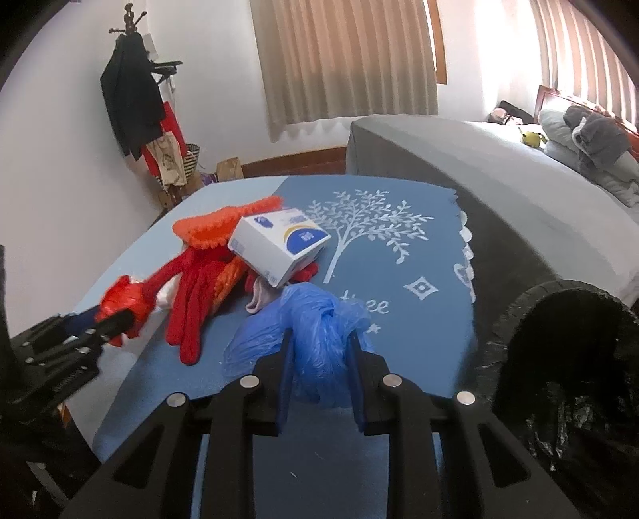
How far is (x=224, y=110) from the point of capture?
1644 millimetres

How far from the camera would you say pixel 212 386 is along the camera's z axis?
175 millimetres

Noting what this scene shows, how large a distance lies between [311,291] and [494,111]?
3.082 metres

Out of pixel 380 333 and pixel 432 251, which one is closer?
pixel 380 333

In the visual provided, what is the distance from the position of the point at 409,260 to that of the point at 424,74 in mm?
2311

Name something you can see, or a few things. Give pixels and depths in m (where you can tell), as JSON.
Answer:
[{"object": "crumpled blue plastic bag", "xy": [316, 323], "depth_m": 0.112}, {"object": "grey bed", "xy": [479, 168], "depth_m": 0.587}, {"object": "black-lined trash bin", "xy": [567, 359]}, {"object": "white-blue box", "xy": [280, 244], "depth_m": 0.181}]

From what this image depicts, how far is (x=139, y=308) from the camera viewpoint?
0.165 meters

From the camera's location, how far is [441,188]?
388mm

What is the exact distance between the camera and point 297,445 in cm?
13.5

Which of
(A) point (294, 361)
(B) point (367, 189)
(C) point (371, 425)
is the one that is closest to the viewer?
(C) point (371, 425)

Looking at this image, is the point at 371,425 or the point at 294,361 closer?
the point at 371,425

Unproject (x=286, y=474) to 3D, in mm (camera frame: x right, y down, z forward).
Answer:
(-23, 133, 119)

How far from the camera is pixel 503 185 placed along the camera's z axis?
487mm

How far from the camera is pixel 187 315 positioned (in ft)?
0.642

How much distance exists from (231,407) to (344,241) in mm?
255

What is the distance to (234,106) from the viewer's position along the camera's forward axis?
164.3 centimetres

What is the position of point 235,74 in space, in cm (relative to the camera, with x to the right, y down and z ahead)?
(-69.8, -162.9, 144.1)

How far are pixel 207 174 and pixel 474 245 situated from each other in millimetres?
2120
